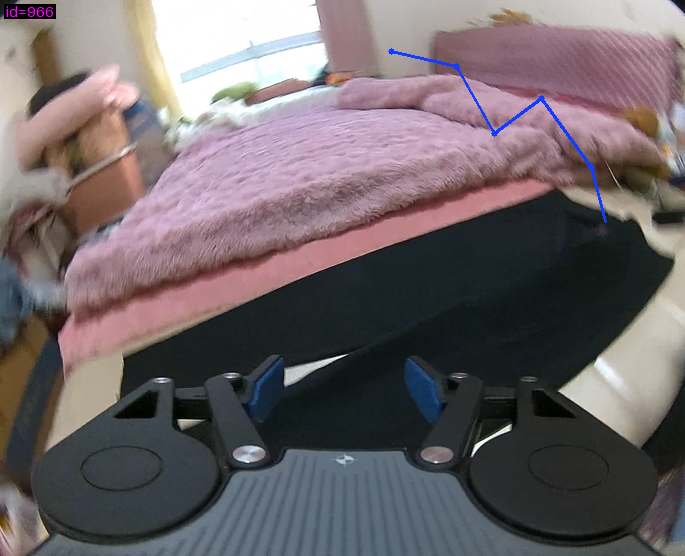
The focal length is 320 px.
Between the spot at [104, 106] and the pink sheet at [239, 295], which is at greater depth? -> Depth comparison of the spot at [104, 106] and the pink sheet at [239, 295]: the farther is the spot at [104, 106].
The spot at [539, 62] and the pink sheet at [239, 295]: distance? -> Measured in 3D, the distance from the spot at [539, 62] to the pink sheet at [239, 295] is 1897 mm.
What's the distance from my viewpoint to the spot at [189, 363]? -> The spot at [189, 363] appears at a camera distance of 426 mm.
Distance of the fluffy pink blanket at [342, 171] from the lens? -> The estimated depth of the fluffy pink blanket at [342, 171] from the camera is 604 mm.
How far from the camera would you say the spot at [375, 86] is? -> The depth of the spot at [375, 86] is 1532 mm.
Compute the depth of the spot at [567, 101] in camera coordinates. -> The distance from the camera to the spot at [567, 101] comes out to 1075 mm.
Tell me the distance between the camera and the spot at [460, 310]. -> Seen from the camera, the spot at [460, 310] lies at a depth of 374 mm.
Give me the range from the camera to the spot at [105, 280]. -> The spot at [105, 280] appears at a camera distance of 510 mm.
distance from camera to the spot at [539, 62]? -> Along the camera's viewing axis, the spot at [539, 62] is 1182 mm out.
